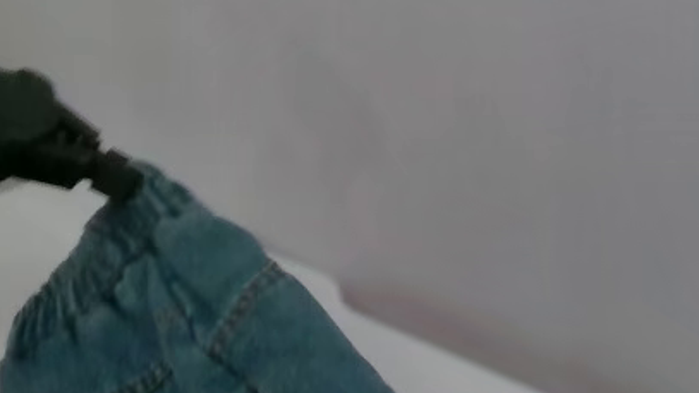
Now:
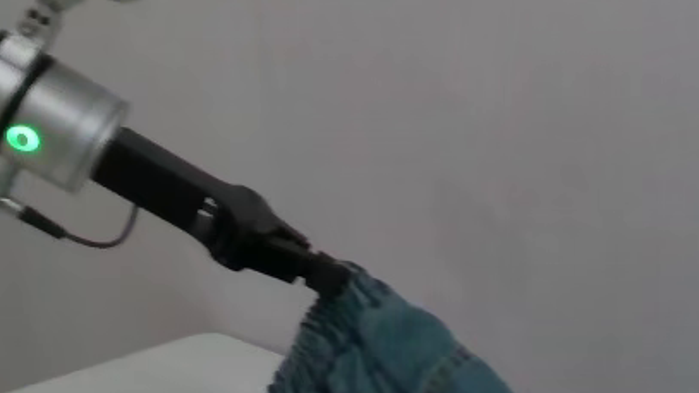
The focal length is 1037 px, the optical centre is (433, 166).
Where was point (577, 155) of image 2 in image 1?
[403, 25]
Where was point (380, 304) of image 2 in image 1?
[179, 213]
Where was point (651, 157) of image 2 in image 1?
[476, 30]
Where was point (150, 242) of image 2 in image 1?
out of view
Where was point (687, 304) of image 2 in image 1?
[514, 181]
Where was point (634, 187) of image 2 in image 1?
[460, 62]
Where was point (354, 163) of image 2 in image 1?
[178, 25]
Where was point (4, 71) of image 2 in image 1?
out of view
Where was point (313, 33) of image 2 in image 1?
out of view
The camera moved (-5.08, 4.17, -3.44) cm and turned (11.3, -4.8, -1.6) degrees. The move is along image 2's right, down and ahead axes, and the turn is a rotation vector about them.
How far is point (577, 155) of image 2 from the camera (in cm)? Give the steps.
Same point in image 1: (403, 25)
Lens distortion: small
Corrected for the turn = (403, 25) rotated by (-11.3, 4.8, 1.6) degrees = (491, 231)
Shift in x = 491 − 577 = -86 px
Pixels from centre = 491 − 433 = 58 px
Depth = (focal length × move right − pixels from centre × move ahead) / shift = (1037 × (-5.08) − 58 × (-3.44)) / (-86) = (-5267.96 − (-199.52)) / (-86) = -5068.44 / (-86) = 58.9 cm
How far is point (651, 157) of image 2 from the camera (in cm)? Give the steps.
Same point in image 1: (476, 30)
Lens distortion: small
Corrected for the turn = (476, 30) rotated by (-11.3, 4.8, 1.6) degrees = (564, 238)
Shift in x = 564 − 651 = -87 px
Pixels from centre = 564 − 433 = 131 px
Depth = (focal length × move right − pixels from centre × move ahead) / shift = (1037 × (-5.08) − 131 × (-3.44)) / (-87) = (-5267.96 − (-450.64)) / (-87) = -4817.32 / (-87) = 55.4 cm
